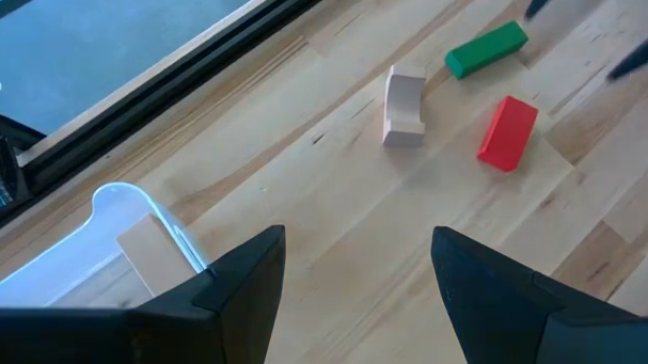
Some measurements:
### How far is the point at 324,48 from the point at 424,223?
(1) 186 mm (2) 129 mm (3) 89 mm (4) 268 mm
(1)

### How far is the point at 187,231 from the point at 377,76?
(1) 650 mm (2) 214 mm (3) 373 mm (4) 123 mm
(2)

### How far is the point at 321,215 from the point at 319,135?
(1) 47 mm (2) 71 mm
(2)

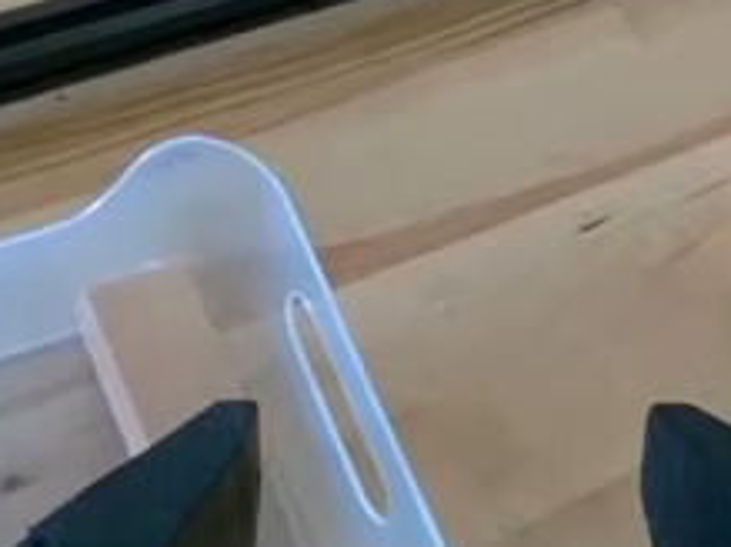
### How far is the point at 15,465 from the point at 445,335?
(1) 132 mm (2) 238 mm (3) 428 mm
(1)

### How far is the point at 201,281 from the point at 679,455?
(1) 556 mm (2) 241 mm (3) 366 mm (4) 158 mm
(2)

### How far is the point at 138,218 from the point at 282,61?
(1) 108 mm (2) 17 mm (3) 31 mm (4) 58 mm
(1)

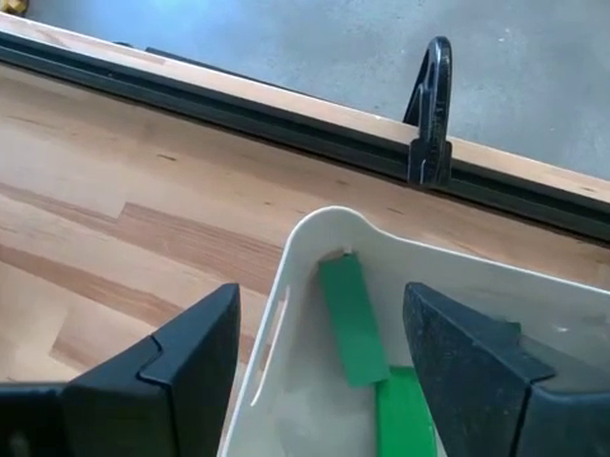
### How far is the point at 146,304 from the point at 146,249?
(1) 77 mm (2) 332 mm (3) 37 mm (4) 160 mm
(3)

### How far is the point at 48,304 from the point at 371,321?
(1) 217 mm (2) 104 mm
(1)

### How far is the point at 552,121 from the point at 599,165?
(1) 180 mm (2) 96 mm
(1)

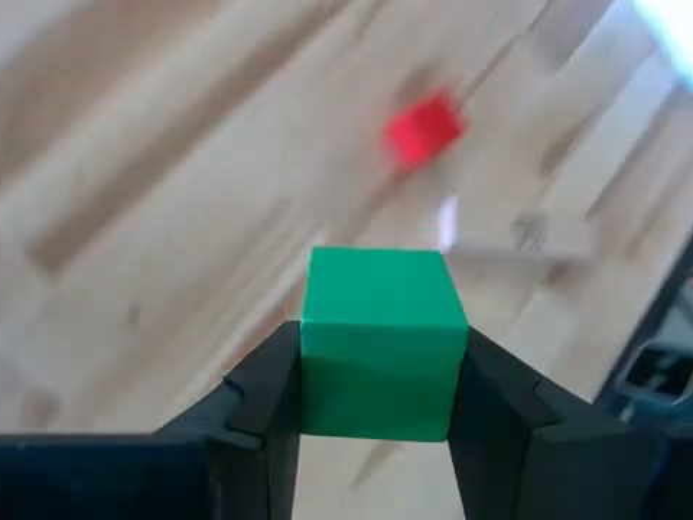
### How far is the point at 286,387 from the point at 516,442?
(1) 52 mm (2) 35 mm
(2)

### How far is the point at 397,153 from the point at 100,94?
(1) 45 mm (2) 168 mm (3) 87 mm (4) 24 mm
(2)

### How far is the point at 510,429 from the point at 59,236?
(1) 408 mm (2) 748 mm (3) 223 mm
(3)

